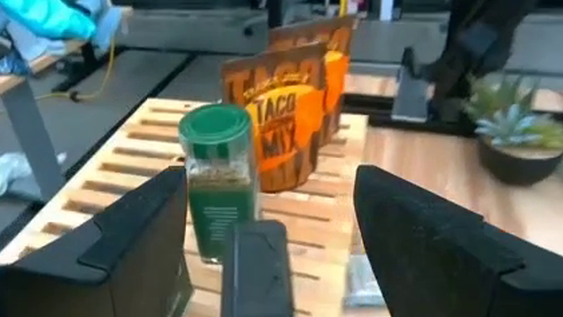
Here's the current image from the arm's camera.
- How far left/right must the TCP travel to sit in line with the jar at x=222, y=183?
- 1.3 cm left
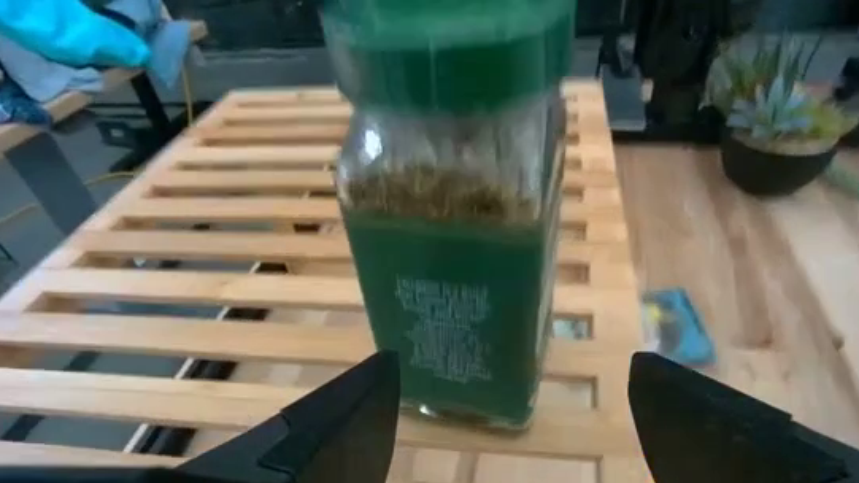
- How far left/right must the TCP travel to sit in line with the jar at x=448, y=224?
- 1.2 cm left
